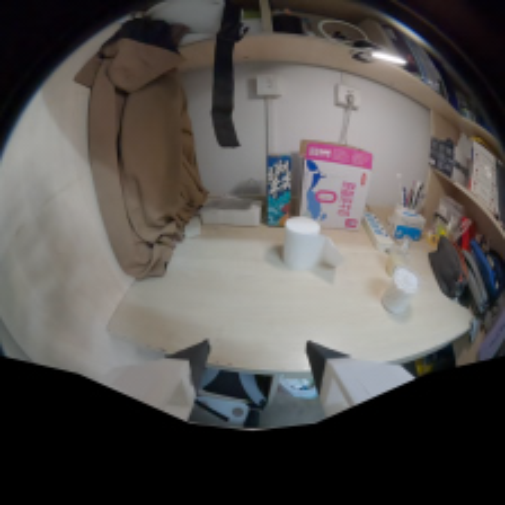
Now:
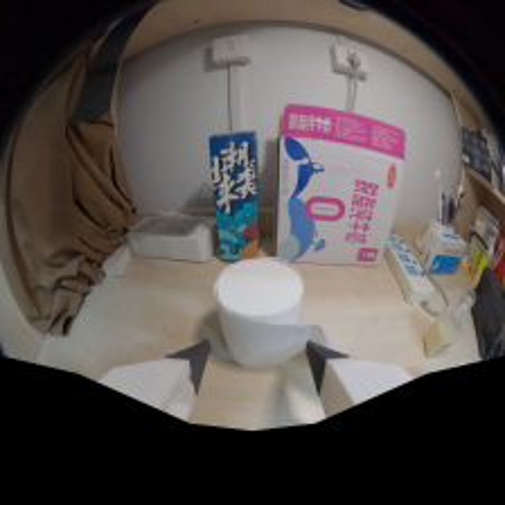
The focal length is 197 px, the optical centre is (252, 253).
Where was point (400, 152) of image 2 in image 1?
[369, 165]
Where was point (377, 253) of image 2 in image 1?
[357, 222]
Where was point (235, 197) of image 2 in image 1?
[280, 189]
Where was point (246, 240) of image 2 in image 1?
[283, 213]
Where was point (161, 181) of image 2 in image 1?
[214, 174]
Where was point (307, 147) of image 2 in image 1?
[318, 164]
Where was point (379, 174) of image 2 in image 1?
[356, 178]
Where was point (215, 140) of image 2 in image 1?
[270, 158]
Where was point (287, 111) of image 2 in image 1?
[308, 146]
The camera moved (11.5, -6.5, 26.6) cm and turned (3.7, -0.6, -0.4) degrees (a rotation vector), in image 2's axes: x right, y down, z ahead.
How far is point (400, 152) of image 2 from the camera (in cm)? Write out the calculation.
Same point in image 1: (369, 165)
Lens distortion: too large to triangulate
Depth by eye ≈ 21.6 cm
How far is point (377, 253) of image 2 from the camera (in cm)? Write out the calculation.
Same point in image 1: (357, 222)
Lens distortion: too large to triangulate
Depth by eye ≈ 33.7 cm
